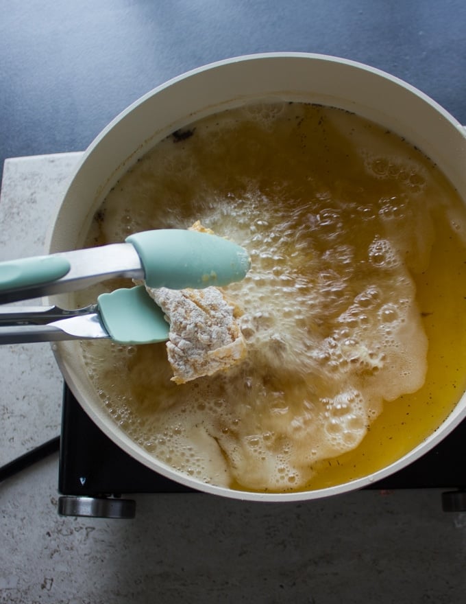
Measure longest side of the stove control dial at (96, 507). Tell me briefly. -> Lengthwise, the stove control dial at (96, 507) comes in at around 4.8 cm.
